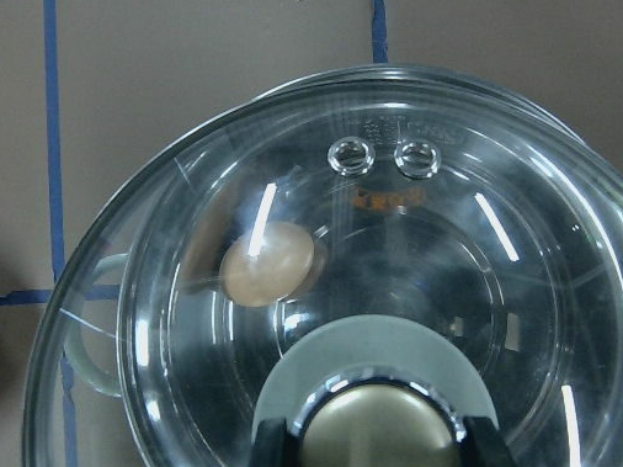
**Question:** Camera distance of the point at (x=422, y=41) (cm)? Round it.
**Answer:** 39 cm

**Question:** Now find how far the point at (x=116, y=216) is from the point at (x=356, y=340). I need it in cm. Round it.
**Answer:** 11 cm

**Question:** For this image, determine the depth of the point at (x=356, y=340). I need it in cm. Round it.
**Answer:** 17 cm

